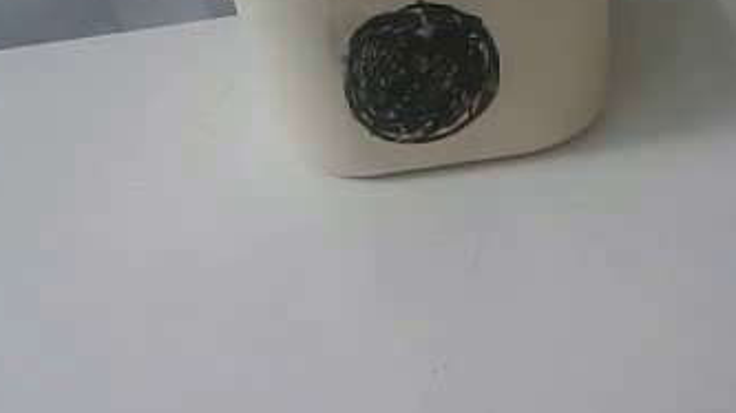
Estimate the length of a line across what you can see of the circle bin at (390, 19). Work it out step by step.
Actual size ≈ 15.7 cm
Opposite edges: (242, 19), (608, 19)
Apparent size = 608 − 242 = 366 px
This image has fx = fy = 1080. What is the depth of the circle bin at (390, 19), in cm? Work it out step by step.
Distance = focal length × actual size ÷ apparent size = 1080 × 15.7 ÷ 366 = 46.3 cm
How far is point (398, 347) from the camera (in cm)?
40.3
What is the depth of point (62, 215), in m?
0.528
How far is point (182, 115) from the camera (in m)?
0.604
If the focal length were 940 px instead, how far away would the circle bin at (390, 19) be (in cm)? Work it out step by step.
Distance = focal length × actual size ÷ apparent size = 940 × 15.7 ÷ 366 = 40.3 cm
